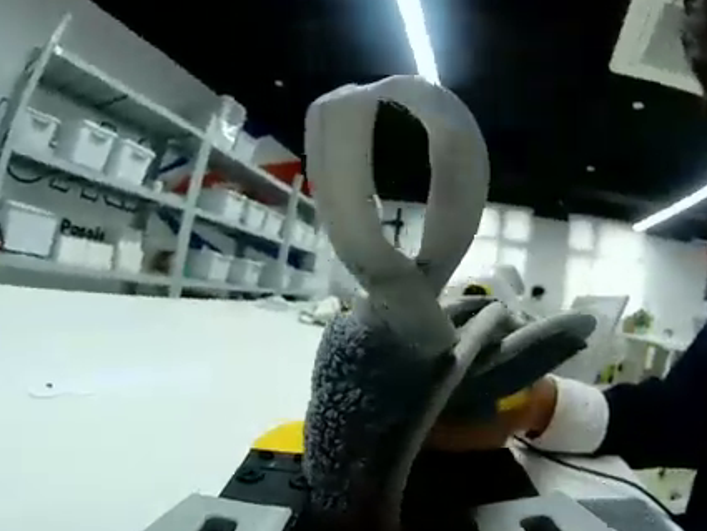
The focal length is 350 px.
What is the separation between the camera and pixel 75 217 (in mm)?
2000

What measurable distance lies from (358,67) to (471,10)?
1231 mm

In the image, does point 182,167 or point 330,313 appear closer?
point 330,313

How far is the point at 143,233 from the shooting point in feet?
8.688

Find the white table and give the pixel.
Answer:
(19,428)

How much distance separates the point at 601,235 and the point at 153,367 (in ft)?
21.387

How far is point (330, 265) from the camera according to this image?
5633 mm

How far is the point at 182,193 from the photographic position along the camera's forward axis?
2995 millimetres

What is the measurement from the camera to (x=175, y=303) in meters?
1.038

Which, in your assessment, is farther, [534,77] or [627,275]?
[627,275]

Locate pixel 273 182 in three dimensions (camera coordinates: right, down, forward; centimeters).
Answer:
(-83.0, -85.3, 351.7)

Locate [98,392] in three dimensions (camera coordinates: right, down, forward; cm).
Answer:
(-28.1, 13.8, 29.5)

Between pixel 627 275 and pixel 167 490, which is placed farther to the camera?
pixel 627 275

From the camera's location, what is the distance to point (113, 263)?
2.138 metres

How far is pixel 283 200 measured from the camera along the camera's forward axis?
423.8cm

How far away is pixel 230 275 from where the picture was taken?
3370 millimetres

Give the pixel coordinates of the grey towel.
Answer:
(368, 395)

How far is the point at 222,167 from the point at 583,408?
342.4 cm

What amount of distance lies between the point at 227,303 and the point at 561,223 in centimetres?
584.1
